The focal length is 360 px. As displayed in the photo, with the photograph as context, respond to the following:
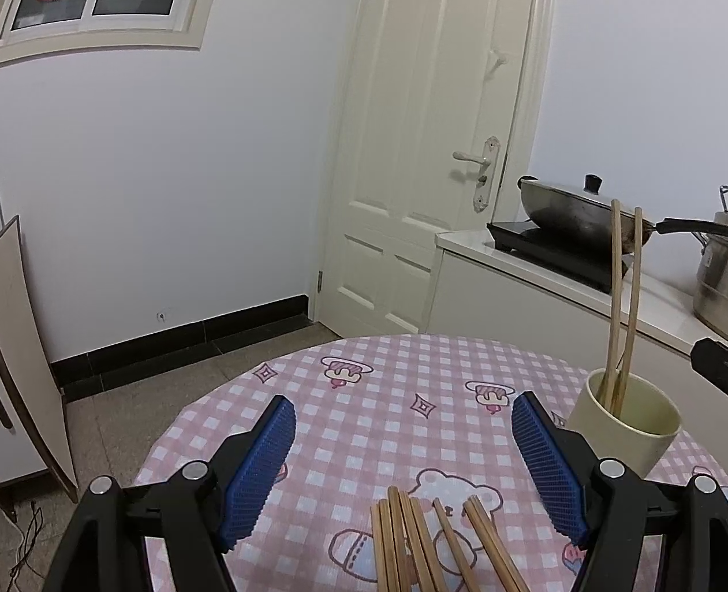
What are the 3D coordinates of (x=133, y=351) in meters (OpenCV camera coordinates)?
(-0.997, 0.224, 1.285)

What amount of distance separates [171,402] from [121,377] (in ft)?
0.954

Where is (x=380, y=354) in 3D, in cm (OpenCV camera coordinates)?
(1.8, 6.4, 38.6)

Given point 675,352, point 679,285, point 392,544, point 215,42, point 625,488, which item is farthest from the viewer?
point 215,42

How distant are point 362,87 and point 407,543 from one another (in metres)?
1.549

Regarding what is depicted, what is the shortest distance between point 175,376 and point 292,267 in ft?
2.508

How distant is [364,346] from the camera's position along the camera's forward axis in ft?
1.311

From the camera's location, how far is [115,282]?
116.0cm

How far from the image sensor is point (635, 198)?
72.6 cm

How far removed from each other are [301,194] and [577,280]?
4.314 ft

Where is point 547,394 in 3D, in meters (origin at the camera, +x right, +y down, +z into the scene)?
(0.198, 0.107, 0.342)

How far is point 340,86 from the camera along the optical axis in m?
1.420

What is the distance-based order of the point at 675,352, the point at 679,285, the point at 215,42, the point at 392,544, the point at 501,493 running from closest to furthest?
the point at 392,544 < the point at 501,493 < the point at 675,352 < the point at 679,285 < the point at 215,42

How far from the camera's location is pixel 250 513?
74mm

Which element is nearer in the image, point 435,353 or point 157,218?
point 435,353

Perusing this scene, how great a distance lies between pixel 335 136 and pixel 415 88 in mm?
465

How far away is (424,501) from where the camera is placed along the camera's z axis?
8.48 inches

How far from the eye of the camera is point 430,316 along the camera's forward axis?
2.316 ft

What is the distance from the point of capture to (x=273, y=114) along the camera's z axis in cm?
133.2

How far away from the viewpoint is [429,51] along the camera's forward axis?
1077 mm

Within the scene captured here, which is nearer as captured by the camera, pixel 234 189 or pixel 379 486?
pixel 379 486

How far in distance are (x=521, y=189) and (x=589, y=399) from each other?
60.5 centimetres

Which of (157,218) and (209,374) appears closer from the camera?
(157,218)
